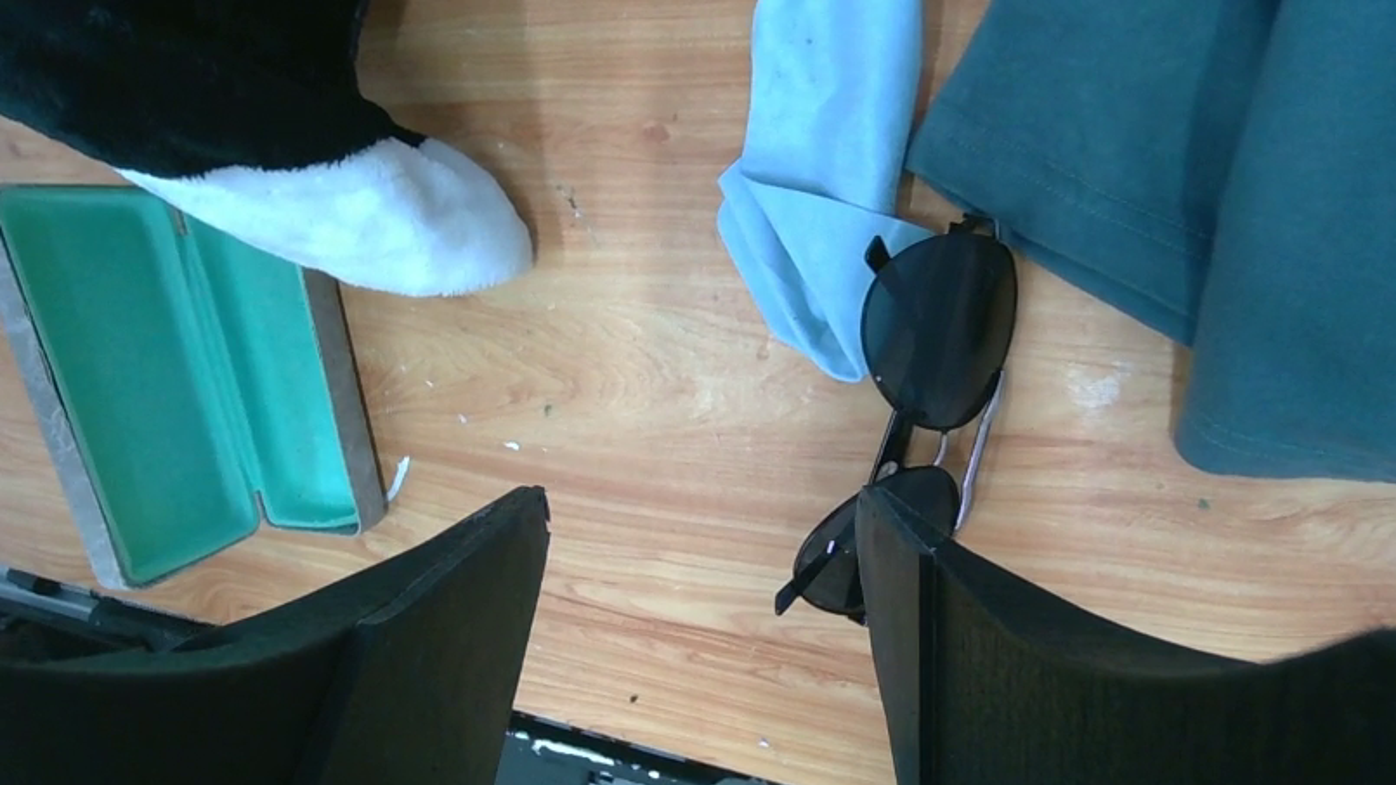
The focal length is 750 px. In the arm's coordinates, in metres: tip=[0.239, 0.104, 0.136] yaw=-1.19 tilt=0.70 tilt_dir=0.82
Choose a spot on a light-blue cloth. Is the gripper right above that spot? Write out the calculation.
Light-blue cloth: at (808, 186)
Where the gripper would land: (829, 389)
Error right in the picture ≈ -0.006 m
Error up in the picture ≈ 0.067 m
Picture right, in the arm's axes = (cos(yaw), sin(yaw)) = (cos(-1.19), sin(-1.19)) = (0.372, -0.928)
Picture up, in the arm's axes = (-sin(yaw), cos(yaw)) = (0.928, 0.372)
Move = error right * picture right + error up * picture up = -0.006 * (0.372, -0.928) + 0.067 * (0.928, 0.372) = (0.060, 0.030) m
Goal = tip + move = (0.239, 0.104) + (0.060, 0.030) = (0.299, 0.134) m
Length of the move = sqrt(0.060^2 + 0.030^2) = 0.067 m
Lined up (within 0.02 m)? 0.067 >= 0.02, so no
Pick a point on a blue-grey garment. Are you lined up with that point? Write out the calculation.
Blue-grey garment: at (1207, 148)
Where the gripper would land: (829, 389)
Error right in the picture ≈ 0.104 m
Error up in the picture ≈ 0.076 m
Picture right, in the arm's axes = (cos(yaw), sin(yaw)) = (cos(-1.19), sin(-1.19)) = (0.372, -0.928)
Picture up, in the arm's axes = (-sin(yaw), cos(yaw)) = (0.928, 0.372)
Move = error right * picture right + error up * picture up = 0.104 * (0.372, -0.928) + 0.076 * (0.928, 0.372) = (0.109, -0.068) m
Goal = tip + move = (0.239, 0.104) + (0.109, -0.068) = (0.348, 0.036) m
Length of the move = sqrt(0.109^2 + (-0.068)^2) = 0.128 m
Lined up (within 0.02 m)? 0.128 >= 0.02, so no
